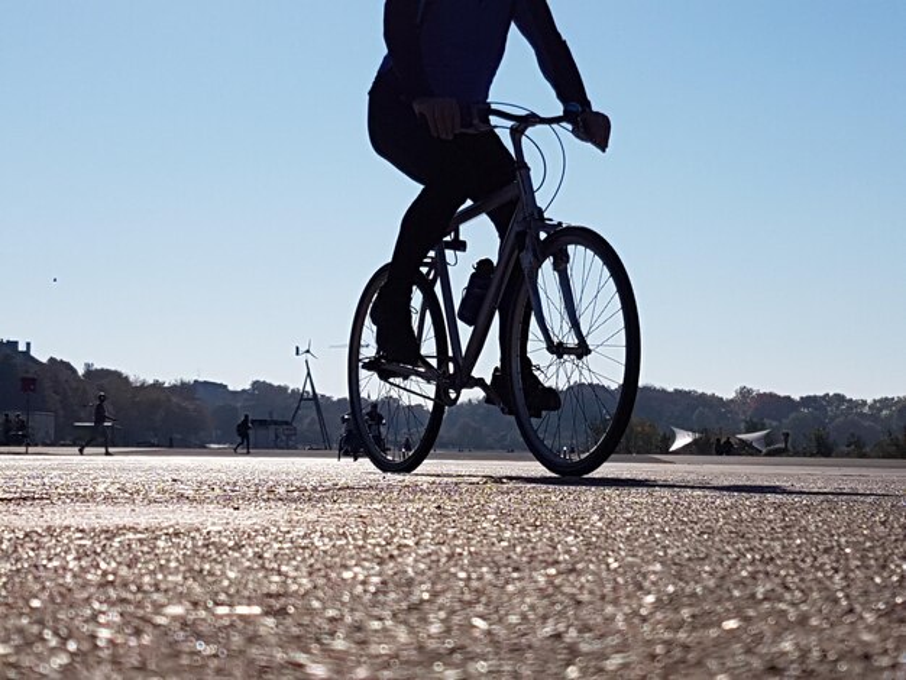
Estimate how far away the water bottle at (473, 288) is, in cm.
632.4
